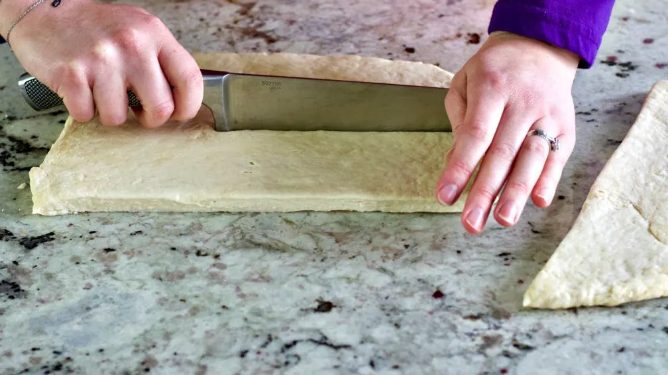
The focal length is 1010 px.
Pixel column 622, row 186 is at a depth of 740 mm.
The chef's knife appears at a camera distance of 785 mm.
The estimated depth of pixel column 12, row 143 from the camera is 814 mm.
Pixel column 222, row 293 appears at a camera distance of 689 mm.
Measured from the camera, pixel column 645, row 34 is 955 mm away.
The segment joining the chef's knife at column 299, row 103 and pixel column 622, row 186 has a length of 251 mm.
